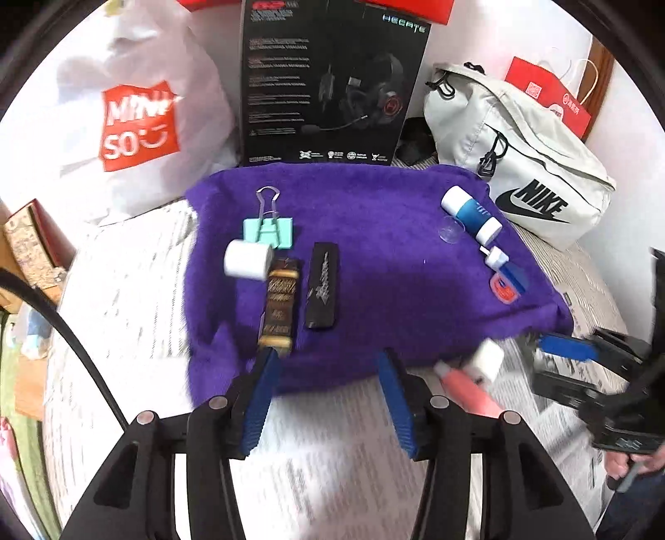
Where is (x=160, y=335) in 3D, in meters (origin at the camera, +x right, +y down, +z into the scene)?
(-0.132, 0.036, 0.167)

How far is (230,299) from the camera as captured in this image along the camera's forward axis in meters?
0.181

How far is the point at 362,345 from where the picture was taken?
0.177 m

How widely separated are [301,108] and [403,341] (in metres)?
0.272

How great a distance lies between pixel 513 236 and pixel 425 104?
23.8 centimetres

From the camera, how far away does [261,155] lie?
284mm

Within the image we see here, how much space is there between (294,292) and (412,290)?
10.1cm

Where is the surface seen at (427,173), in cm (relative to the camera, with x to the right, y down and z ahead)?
(12.2, -14.5, 27.7)

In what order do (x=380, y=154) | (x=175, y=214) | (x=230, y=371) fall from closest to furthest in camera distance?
(x=230, y=371) → (x=175, y=214) → (x=380, y=154)

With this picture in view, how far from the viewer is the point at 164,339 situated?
0.544 ft

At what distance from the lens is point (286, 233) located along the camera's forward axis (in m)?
0.216

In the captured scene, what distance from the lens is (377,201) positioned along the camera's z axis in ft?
0.905

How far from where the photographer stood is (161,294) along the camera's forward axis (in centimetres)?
18.6

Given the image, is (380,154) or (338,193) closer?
(338,193)

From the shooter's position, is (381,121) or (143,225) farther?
(381,121)

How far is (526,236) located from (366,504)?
0.410 m

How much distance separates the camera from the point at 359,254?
0.226m
